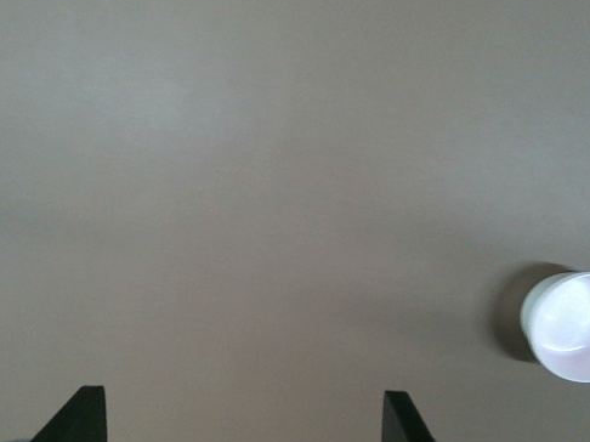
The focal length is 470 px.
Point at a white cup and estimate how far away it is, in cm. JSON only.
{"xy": [589, 326], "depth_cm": 52.2}
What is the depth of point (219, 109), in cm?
52.4
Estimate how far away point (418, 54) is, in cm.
50.1
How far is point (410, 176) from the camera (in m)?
0.522
